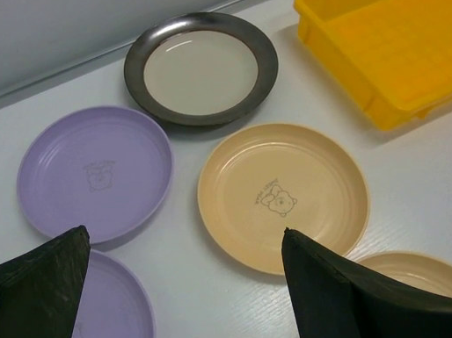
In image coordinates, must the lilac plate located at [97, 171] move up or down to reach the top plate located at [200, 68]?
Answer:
up
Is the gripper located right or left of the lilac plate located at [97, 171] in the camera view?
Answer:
right
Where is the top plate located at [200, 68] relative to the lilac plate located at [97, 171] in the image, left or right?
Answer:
right
